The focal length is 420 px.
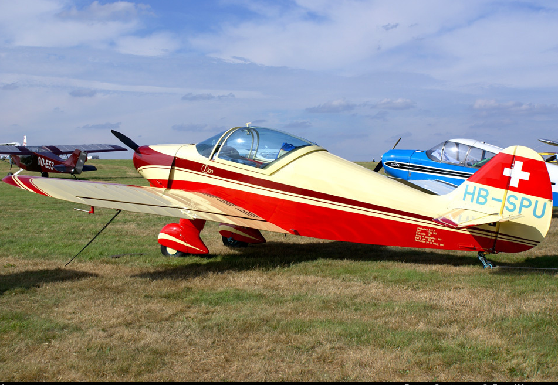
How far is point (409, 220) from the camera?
19.4 feet

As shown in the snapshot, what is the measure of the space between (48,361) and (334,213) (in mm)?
4030

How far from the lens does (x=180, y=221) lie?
674 cm

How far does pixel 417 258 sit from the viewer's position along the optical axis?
713cm

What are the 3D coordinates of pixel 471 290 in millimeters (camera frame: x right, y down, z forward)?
(2340, 1192, 5095)

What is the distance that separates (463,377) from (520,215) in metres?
2.97

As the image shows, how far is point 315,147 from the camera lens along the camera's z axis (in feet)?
22.1

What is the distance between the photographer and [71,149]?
31.2m

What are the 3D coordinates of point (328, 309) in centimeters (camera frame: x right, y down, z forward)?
(55, 129, 457)

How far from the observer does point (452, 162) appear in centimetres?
1168

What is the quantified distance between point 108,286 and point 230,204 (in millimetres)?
2248

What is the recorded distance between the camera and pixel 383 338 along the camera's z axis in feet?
12.4

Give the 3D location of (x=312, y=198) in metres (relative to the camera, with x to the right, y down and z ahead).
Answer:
(0.50, 0.10, 6.23)

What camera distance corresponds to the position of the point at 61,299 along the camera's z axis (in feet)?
15.7

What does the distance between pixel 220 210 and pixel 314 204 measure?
1.43m

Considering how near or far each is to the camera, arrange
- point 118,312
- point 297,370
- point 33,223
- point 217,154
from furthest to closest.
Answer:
point 33,223, point 217,154, point 118,312, point 297,370

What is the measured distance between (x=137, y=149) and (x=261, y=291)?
457 centimetres

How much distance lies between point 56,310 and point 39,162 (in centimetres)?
2568

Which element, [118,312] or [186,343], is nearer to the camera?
[186,343]

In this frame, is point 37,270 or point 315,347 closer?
point 315,347

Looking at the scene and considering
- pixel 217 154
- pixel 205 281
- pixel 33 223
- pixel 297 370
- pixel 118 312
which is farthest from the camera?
pixel 33 223

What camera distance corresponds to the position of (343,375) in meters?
3.14

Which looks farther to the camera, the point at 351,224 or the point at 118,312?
the point at 351,224
